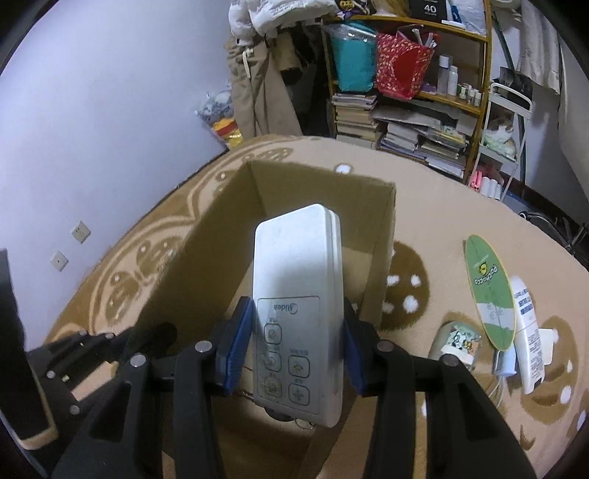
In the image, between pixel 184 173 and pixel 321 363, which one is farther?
pixel 184 173

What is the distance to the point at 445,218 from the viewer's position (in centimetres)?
27.6

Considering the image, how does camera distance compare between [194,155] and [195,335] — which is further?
[194,155]

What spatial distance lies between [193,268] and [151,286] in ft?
0.573

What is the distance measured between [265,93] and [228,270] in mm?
1003

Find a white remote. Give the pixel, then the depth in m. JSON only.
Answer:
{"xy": [298, 313], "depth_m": 0.100}

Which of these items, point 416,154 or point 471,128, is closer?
point 471,128

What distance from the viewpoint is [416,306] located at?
8.39 inches

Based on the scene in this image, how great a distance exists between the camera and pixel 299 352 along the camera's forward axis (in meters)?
0.095

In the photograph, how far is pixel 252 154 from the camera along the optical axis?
0.482 meters

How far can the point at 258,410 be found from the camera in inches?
6.84

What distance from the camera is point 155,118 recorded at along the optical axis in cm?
83.1

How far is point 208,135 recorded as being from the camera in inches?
43.52

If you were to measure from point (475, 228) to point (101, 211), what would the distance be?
1.343 m

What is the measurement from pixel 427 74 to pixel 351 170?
2.531ft

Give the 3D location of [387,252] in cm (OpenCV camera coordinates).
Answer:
(6.2, 0.5, 14.0)

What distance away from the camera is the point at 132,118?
74.2 cm

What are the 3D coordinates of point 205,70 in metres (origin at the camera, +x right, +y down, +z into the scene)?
(-0.466, -0.922, 0.872)
